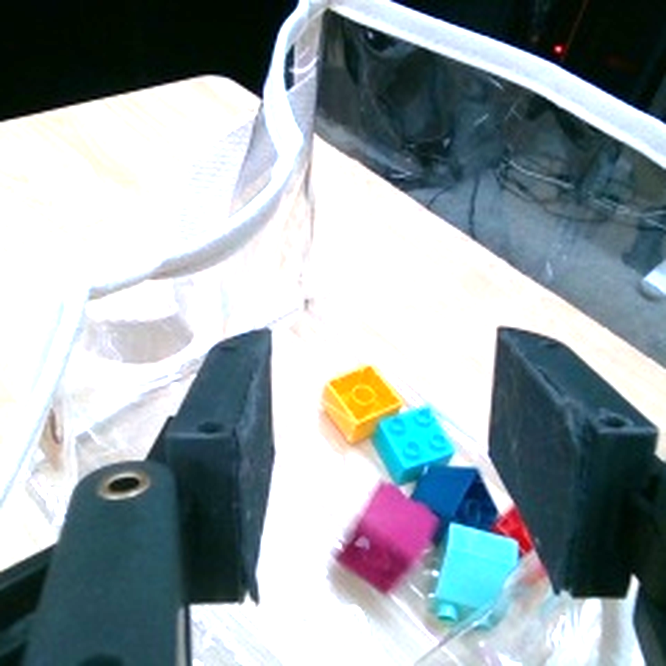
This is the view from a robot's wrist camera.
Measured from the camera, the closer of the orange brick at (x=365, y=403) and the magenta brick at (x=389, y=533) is the magenta brick.
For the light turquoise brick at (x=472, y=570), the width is 2.9 centimetres.
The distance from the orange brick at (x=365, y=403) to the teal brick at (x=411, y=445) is 3.3 centimetres.
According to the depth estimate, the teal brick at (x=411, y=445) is 31.5 centimetres from the camera.
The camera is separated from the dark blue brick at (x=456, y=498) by 28.6 centimetres.
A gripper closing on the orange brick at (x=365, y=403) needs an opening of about 3.8 centimetres.
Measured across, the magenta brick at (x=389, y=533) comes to 3.1 centimetres.
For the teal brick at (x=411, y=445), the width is 3.7 centimetres.
